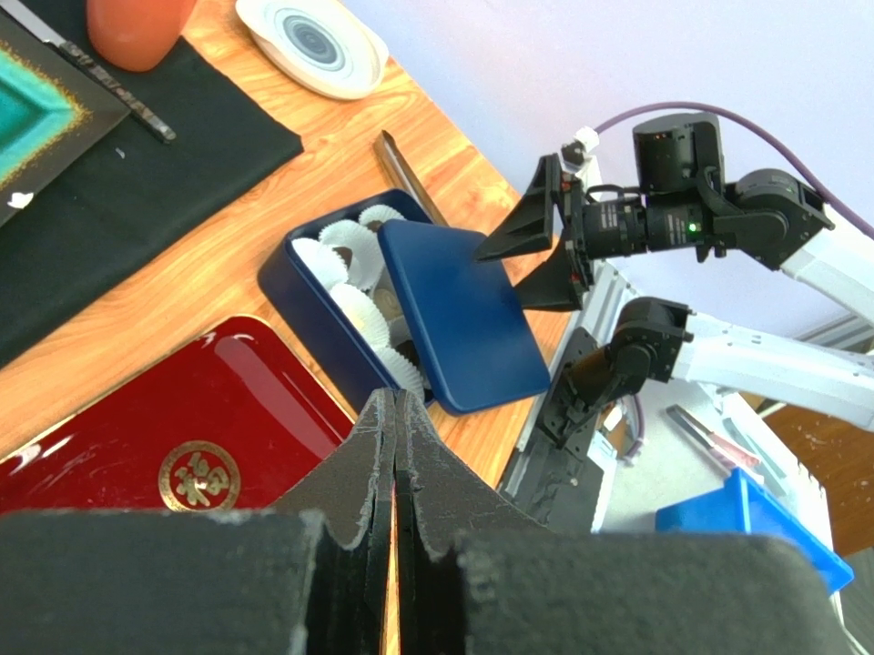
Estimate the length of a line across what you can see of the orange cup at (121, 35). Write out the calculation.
Physical size ≈ 7.5 cm
Opposite edges: (88, 35), (179, 35)
Size in pixels = 179 - 88 = 91 px
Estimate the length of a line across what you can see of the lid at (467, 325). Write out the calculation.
Physical size ≈ 18.5 cm
Opposite edges: (425, 223), (500, 404)
Size in pixels = √((500 - 425)² + (404 - 223)²) = 196 px
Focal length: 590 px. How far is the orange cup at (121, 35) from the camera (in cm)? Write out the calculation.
Depth = focal length · physical size / size in pixels = 590 · 7.5 / 91 = 48.6 cm
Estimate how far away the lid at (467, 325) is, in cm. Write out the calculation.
Depth = focal length · physical size / size in pixels = 590 · 18.5 / 196 = 55.7 cm
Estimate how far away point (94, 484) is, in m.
0.360
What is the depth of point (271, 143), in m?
0.583
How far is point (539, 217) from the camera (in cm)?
55.9
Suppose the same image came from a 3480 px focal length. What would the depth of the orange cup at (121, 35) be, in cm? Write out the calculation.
Depth = focal length · physical size / size in pixels = 3480 · 7.5 / 91 = 286.8 cm
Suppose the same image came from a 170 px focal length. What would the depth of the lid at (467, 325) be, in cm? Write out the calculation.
Depth = focal length · physical size / size in pixels = 170 · 18.5 / 196 = 16.0 cm
